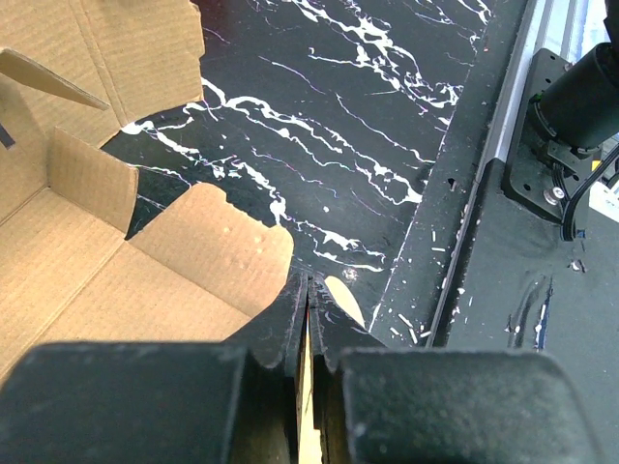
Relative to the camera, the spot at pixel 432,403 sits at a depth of 0.031m.
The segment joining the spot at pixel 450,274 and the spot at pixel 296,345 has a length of 0.197m.
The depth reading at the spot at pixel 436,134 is 0.288m.
